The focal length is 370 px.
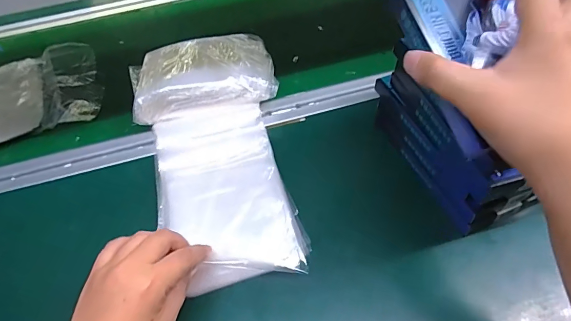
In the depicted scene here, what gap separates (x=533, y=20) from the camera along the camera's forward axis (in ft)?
0.682

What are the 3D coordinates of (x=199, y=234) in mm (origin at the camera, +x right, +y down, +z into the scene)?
(-82, 70, 352)

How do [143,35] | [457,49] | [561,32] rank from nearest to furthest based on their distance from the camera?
1. [561,32]
2. [457,49]
3. [143,35]

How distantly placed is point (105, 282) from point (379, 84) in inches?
13.11

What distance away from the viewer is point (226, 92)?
44.0 cm

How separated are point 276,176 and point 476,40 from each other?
0.223m

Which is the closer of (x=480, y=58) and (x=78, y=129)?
(x=480, y=58)

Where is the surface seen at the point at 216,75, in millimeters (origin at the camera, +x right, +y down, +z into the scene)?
(-85, -104, 457)

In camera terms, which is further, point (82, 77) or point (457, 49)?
point (82, 77)

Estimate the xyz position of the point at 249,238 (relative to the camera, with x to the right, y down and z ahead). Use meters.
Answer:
(-0.034, 0.075, 0.358)

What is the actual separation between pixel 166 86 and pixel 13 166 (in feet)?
0.707

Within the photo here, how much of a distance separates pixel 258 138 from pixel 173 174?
0.101 metres

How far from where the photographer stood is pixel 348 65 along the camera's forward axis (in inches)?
20.02

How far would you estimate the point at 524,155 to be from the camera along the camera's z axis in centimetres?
20.8

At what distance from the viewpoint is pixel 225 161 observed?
40.9cm

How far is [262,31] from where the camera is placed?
1.987 feet

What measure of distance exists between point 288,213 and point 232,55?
0.234m

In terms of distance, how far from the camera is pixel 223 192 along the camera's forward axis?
15.18 inches

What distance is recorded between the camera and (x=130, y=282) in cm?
25.8

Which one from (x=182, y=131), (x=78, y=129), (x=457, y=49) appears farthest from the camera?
(x=78, y=129)

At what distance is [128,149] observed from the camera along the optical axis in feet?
1.548

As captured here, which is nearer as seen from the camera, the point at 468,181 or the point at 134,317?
the point at 134,317

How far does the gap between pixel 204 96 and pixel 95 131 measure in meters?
0.165
